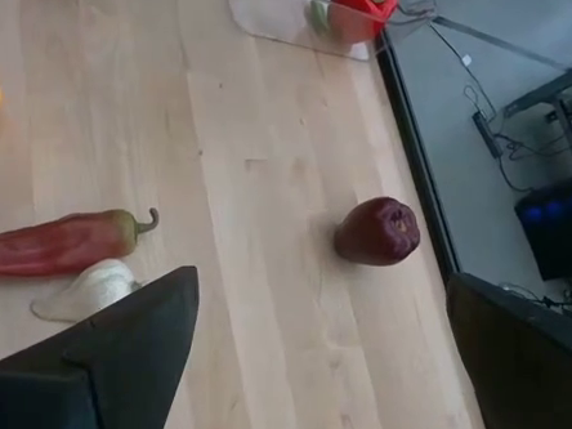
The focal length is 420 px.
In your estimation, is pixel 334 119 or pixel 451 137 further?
pixel 451 137

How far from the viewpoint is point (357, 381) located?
418 mm

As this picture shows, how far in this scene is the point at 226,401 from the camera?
0.343m

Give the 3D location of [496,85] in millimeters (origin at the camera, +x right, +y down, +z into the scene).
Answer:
(1389, -850, 2733)

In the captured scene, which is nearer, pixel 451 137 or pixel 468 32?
pixel 451 137

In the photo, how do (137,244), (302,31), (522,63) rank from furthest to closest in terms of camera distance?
1. (522,63)
2. (302,31)
3. (137,244)

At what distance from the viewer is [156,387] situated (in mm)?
80

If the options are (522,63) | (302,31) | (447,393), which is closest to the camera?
(447,393)

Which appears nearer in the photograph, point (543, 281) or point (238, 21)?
point (238, 21)

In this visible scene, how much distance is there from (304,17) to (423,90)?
189.7 cm

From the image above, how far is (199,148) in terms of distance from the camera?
1.320ft

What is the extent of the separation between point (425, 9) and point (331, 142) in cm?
21.7

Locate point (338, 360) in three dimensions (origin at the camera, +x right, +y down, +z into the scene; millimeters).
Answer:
(52, 144, 414)

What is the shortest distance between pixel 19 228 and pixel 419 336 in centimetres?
41.0

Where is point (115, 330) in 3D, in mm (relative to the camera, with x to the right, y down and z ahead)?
(-28, 19, 69)

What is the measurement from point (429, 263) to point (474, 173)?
6.360ft

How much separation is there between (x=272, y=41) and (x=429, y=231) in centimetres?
31.0

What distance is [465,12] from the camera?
282.9 cm

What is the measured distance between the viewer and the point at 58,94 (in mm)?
347

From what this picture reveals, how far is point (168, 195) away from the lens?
14.63 inches

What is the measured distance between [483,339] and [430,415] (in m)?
0.429

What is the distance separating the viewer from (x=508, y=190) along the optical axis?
239.3 centimetres

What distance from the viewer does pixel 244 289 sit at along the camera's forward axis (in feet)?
1.256
